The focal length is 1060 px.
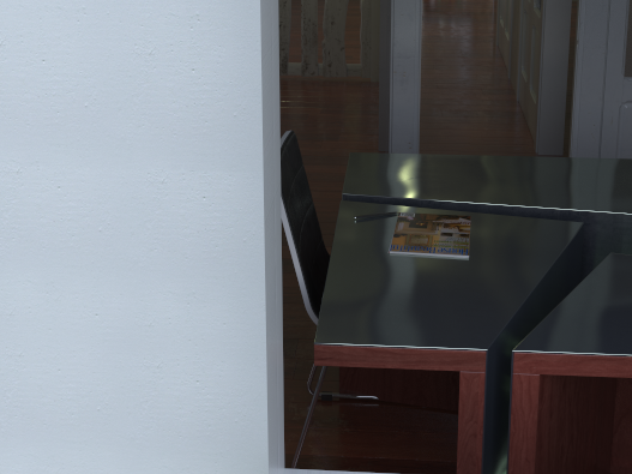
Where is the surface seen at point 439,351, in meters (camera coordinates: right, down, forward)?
(0.28, 0.26, 2.48)

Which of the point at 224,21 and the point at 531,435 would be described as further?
the point at 531,435

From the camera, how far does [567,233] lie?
311 centimetres

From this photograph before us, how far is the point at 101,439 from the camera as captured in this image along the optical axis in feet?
6.64

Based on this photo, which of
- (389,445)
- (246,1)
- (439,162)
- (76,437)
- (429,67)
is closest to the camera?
(246,1)

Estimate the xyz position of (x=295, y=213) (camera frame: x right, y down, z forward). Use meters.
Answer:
(-0.06, -0.07, 3.02)

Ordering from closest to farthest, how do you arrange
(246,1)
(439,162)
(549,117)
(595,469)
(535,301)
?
(246,1) < (535,301) < (595,469) < (439,162) < (549,117)

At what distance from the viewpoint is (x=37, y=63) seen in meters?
1.76

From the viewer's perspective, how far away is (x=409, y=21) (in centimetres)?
452

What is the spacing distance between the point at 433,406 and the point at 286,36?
14.8 feet

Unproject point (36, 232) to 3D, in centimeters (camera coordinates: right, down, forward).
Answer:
(-49, -1, 188)

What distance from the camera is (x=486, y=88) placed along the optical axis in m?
7.34

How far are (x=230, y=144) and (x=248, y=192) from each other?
9 centimetres

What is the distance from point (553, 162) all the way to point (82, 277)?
223cm

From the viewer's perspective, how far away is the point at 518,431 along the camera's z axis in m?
2.54

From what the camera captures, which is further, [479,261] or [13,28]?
[479,261]

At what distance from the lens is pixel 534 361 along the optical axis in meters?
2.47

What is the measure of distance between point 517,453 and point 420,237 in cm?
74

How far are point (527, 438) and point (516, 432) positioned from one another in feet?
0.10

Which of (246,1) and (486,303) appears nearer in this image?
(246,1)

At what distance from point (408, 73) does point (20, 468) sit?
2.95 meters

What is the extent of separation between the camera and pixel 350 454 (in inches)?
129

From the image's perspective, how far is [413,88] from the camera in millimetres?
4634
